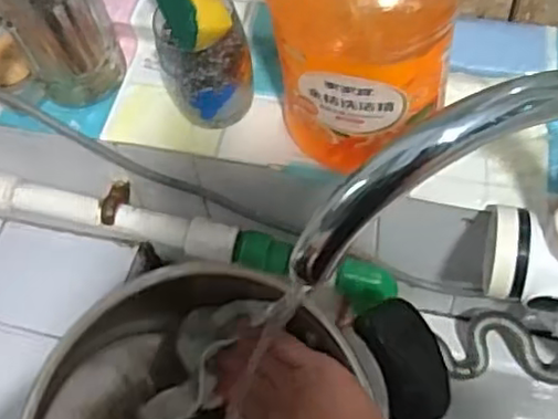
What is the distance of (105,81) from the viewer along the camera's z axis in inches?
23.22

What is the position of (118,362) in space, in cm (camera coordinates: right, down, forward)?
(-11.6, 10.8, 54.7)

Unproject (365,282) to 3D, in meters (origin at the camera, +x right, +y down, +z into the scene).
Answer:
(0.069, 0.056, 0.593)

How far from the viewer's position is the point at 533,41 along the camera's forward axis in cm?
55.6

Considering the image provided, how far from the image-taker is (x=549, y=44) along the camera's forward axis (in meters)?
0.552

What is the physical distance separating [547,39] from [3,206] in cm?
47.2

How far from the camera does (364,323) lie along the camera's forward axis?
1.571ft

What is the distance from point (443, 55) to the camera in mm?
438

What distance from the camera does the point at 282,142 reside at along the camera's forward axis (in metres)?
0.562

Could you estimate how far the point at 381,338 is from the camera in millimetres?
482

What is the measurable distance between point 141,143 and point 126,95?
53 mm

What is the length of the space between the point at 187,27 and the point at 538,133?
27.6 centimetres

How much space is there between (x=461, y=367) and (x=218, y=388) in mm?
261

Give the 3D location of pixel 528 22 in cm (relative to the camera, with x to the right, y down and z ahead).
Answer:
(20.1, -15.1, 56.6)

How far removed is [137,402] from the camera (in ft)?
1.674

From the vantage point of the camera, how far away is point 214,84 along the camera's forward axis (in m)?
0.519

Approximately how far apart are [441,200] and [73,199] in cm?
31.1
